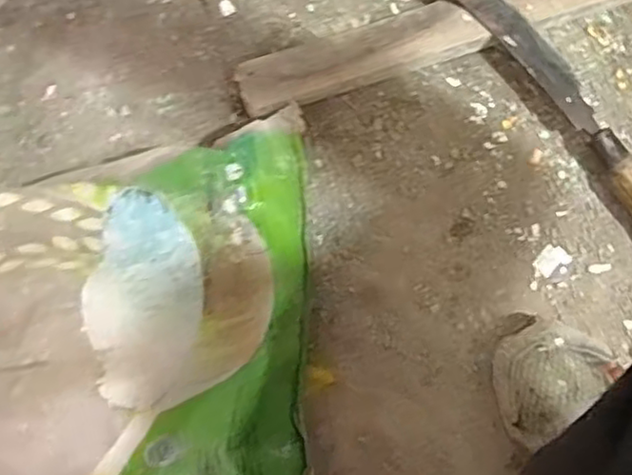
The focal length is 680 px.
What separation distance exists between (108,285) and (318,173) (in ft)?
0.646

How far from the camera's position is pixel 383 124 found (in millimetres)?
633

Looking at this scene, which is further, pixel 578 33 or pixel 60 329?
pixel 578 33

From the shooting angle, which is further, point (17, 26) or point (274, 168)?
point (17, 26)

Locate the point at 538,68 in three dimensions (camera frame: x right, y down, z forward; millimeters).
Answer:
(204, -154, 583)

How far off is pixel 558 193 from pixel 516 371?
0.550 ft

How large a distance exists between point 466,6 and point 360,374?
34.7 centimetres

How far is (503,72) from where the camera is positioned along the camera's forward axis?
2.048 feet

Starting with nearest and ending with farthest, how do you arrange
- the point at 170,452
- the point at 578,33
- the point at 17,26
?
the point at 170,452 → the point at 578,33 → the point at 17,26

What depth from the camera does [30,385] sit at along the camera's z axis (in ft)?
1.783

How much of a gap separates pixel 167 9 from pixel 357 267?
0.318m

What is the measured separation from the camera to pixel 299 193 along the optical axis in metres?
0.592

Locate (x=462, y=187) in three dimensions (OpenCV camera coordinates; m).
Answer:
(0.137, -0.047, 0.615)

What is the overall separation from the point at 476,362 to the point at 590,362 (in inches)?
4.04

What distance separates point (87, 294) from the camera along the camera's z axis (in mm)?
560

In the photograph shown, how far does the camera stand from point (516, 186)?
2.000 feet

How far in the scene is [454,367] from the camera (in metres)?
0.609

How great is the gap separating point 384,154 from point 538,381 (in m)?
0.240

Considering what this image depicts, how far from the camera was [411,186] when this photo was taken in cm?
62.2

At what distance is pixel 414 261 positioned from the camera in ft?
2.039

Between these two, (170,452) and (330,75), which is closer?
(170,452)

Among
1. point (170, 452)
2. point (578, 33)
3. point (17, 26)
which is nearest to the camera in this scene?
point (170, 452)

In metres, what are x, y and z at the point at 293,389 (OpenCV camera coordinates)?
(-0.013, 0.120, 0.581)
